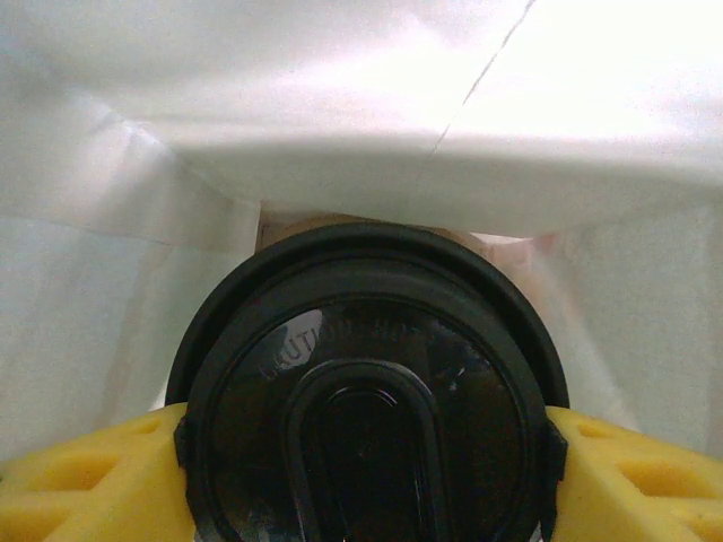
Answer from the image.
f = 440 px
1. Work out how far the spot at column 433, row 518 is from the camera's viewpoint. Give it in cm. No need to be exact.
8
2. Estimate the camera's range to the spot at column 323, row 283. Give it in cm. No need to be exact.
8
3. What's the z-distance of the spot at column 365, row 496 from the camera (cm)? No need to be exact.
8
